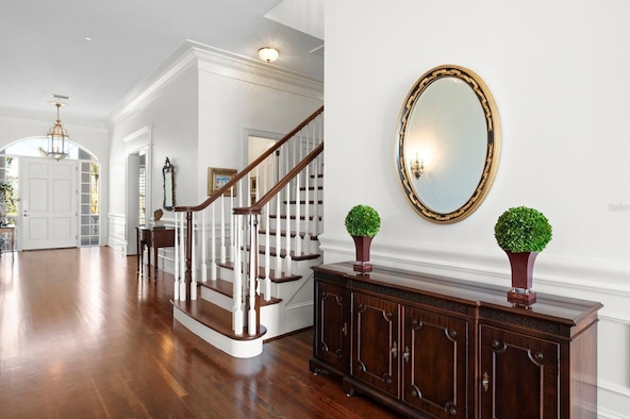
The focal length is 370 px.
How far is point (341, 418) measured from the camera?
216cm

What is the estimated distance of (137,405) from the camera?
225cm

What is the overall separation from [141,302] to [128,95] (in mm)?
4683

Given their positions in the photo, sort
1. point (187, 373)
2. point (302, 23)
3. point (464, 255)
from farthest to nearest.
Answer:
point (302, 23)
point (187, 373)
point (464, 255)

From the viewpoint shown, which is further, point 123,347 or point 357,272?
point 123,347

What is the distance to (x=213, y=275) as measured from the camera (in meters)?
4.12

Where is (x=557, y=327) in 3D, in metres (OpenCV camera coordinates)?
(0.98, 0.48, 1.55)

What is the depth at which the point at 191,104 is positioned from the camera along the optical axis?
560 centimetres

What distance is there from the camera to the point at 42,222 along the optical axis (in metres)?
9.04

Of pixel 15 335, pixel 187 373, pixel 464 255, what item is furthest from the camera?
pixel 15 335

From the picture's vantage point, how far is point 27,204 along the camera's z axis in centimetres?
884

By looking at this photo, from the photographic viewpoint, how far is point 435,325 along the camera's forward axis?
1.96 metres

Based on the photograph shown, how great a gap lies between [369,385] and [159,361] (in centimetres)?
167

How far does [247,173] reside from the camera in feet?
14.4

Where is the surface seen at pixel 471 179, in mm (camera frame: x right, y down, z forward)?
(919, -179, 2208)

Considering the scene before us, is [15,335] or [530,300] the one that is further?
[15,335]

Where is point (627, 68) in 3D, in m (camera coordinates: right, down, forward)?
(1.39, -0.63, 1.69)

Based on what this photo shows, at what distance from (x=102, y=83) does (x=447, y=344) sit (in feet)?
23.3

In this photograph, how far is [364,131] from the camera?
290cm

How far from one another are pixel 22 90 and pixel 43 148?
252cm

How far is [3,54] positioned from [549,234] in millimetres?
7044

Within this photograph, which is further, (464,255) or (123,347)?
(123,347)

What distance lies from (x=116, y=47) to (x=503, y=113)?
512cm
